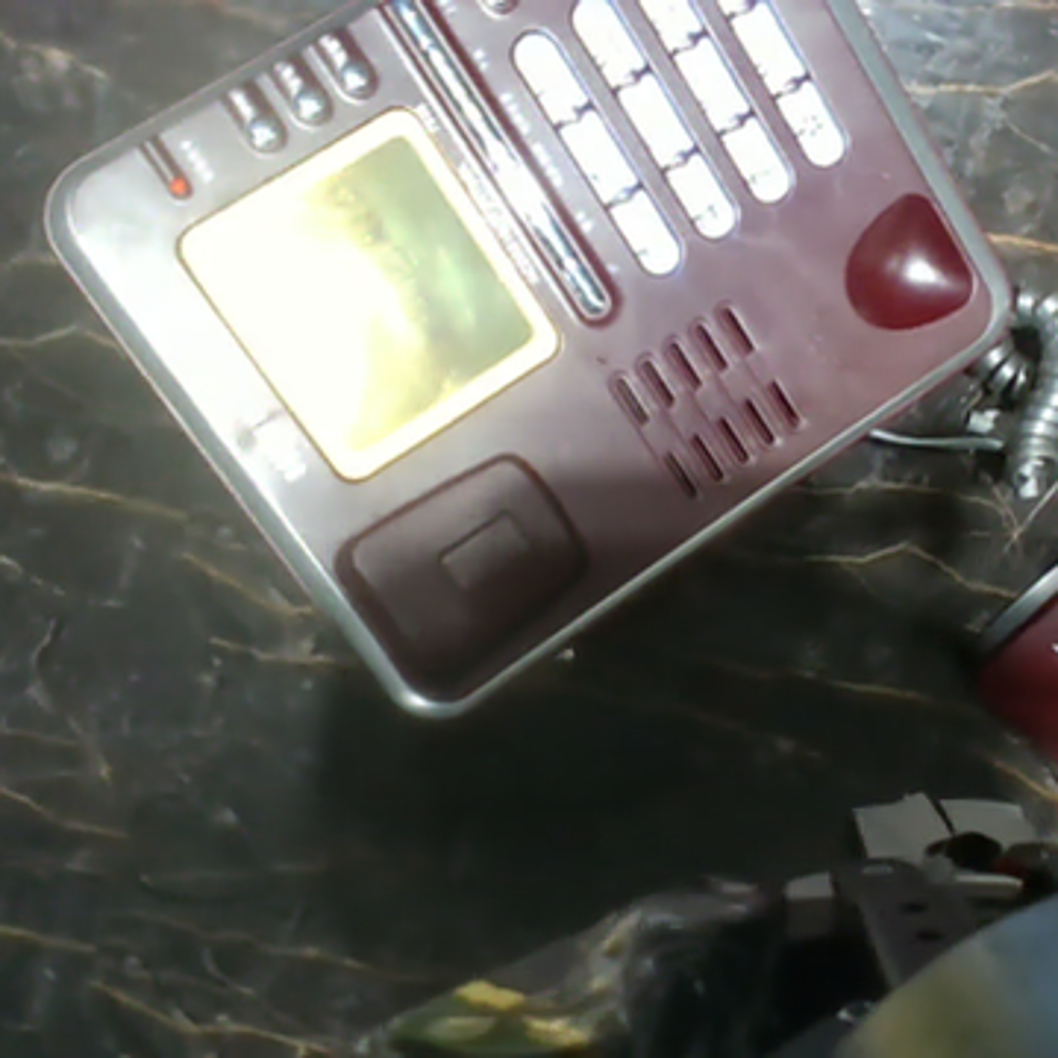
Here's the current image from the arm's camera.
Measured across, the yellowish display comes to 6.7 cm.
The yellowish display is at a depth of 33.8 cm.
